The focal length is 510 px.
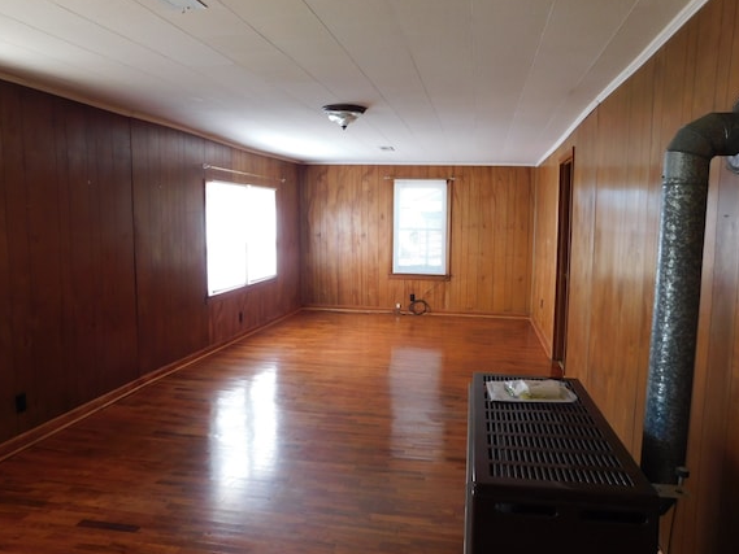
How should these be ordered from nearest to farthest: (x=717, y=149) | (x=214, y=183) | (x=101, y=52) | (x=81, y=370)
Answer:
(x=717, y=149) < (x=101, y=52) < (x=81, y=370) < (x=214, y=183)

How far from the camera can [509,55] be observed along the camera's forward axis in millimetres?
2444

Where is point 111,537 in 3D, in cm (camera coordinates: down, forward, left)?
(116, 231, 115)

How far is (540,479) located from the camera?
1.20m

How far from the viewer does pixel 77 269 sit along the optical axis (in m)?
3.64

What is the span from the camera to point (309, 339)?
6117 mm

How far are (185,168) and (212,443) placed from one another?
9.01ft

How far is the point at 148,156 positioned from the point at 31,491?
8.84ft

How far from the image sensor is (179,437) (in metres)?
3.36

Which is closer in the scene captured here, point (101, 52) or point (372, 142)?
point (101, 52)

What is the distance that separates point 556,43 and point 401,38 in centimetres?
69

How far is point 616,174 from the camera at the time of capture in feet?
9.20

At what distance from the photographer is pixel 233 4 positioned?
1.91 m

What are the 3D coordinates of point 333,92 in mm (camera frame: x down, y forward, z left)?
(-1174, 3269, 230)

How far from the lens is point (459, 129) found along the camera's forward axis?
15.2 feet

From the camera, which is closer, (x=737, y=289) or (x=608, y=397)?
(x=737, y=289)

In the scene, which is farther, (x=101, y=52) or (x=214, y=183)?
(x=214, y=183)

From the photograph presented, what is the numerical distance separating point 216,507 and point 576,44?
9.09 feet

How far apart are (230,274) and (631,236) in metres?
4.48

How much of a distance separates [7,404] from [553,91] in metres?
3.82

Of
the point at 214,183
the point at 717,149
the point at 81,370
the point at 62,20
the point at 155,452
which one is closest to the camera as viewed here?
the point at 717,149

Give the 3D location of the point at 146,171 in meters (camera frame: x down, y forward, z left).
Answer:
(-0.88, 4.33, 1.87)

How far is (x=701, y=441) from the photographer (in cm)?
166
